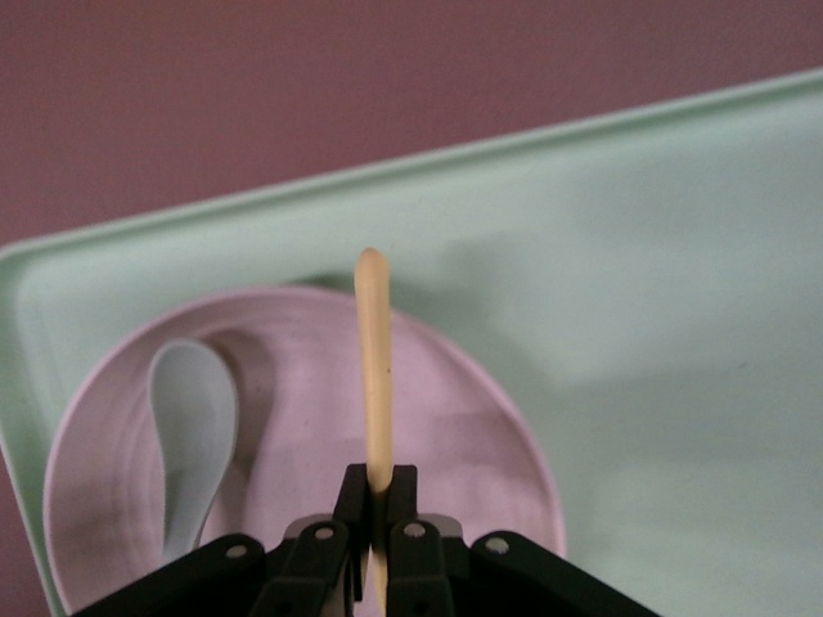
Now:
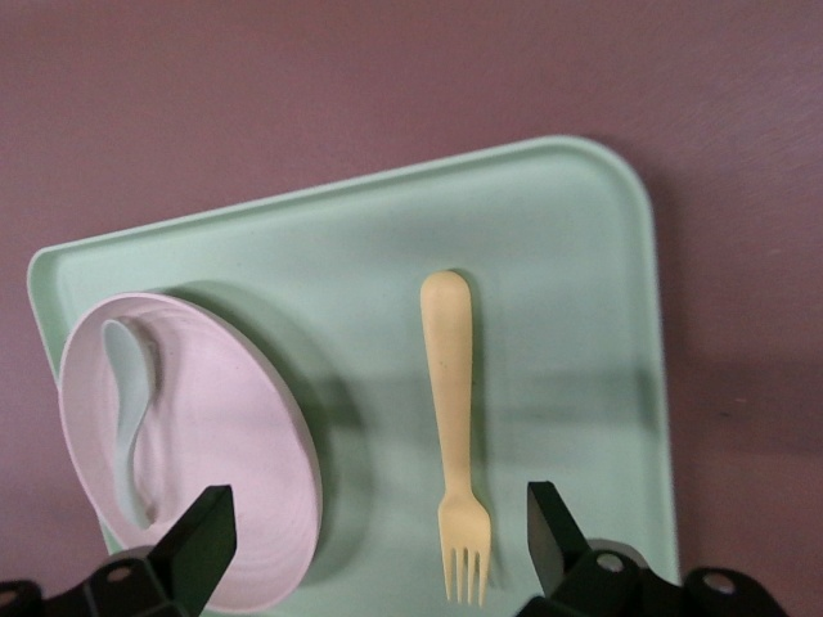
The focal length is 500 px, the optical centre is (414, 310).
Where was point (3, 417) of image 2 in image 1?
out of view
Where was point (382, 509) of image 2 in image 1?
[607, 558]
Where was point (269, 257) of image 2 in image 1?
[447, 231]
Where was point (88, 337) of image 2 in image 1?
[115, 376]
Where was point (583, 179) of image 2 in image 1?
out of view
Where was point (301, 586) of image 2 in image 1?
out of view
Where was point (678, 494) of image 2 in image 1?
out of view
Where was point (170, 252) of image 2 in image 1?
[264, 237]
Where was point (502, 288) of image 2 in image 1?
[790, 243]
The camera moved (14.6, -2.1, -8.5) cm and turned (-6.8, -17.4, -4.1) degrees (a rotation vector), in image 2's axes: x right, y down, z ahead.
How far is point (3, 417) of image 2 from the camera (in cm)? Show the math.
Match in image 1: out of view, so can't triangulate
Estimated depth: about 41.2 cm
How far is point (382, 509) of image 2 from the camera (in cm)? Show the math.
Match in image 1: (607, 558)
Lens distortion: small
Without the rotation = (607, 558) rotated by (6.8, 17.4, 4.1) degrees = (773, 544)
Shift in x = 773 - 382 = 391 px
Pixels from centre = 773 - 414 = 359 px
Depth = (focal length * move right - pixels from centre * move ahead) / shift = (500 * 14.6 - 359 * (-8.5)) / 391 = (7300 - (-3051.5)) / 391 = 10351.5 / 391 = 26.5 cm
